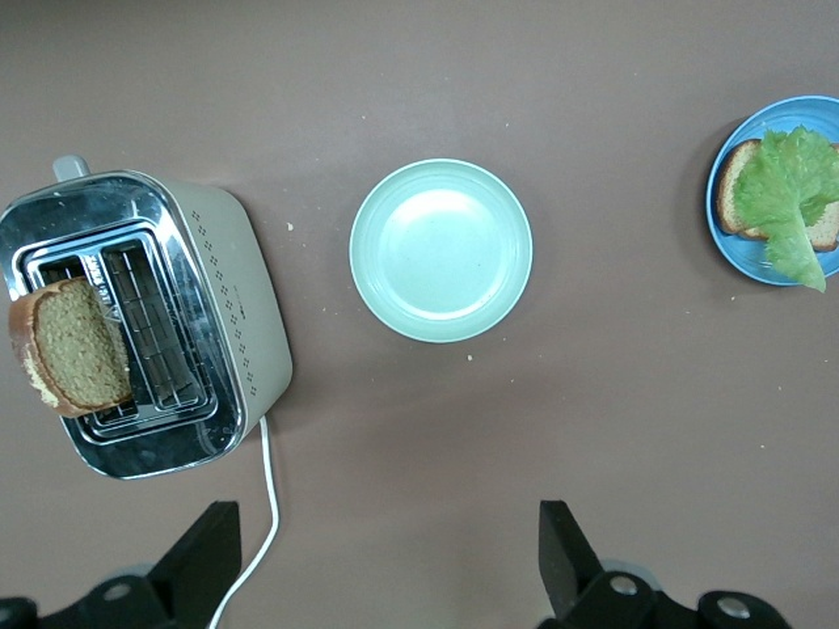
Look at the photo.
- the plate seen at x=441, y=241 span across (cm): 20
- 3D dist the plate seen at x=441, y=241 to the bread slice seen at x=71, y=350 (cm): 36
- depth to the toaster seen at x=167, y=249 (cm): 39
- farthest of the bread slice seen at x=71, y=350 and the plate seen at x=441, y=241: plate
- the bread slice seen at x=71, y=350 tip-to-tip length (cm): 10
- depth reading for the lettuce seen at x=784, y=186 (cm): 51
